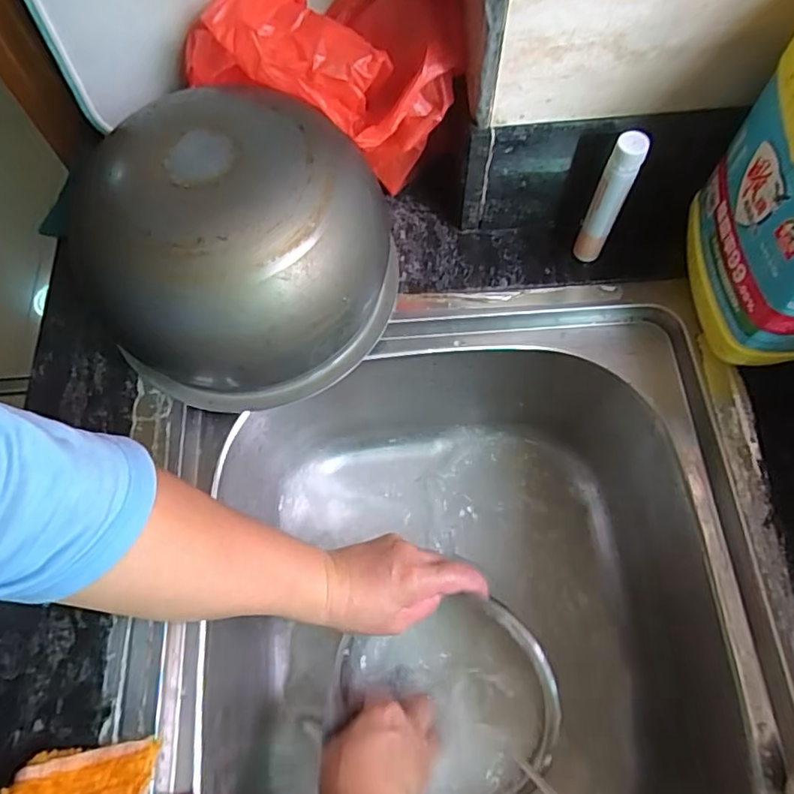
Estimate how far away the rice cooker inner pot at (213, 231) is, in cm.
41.3
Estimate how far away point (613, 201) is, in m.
0.420
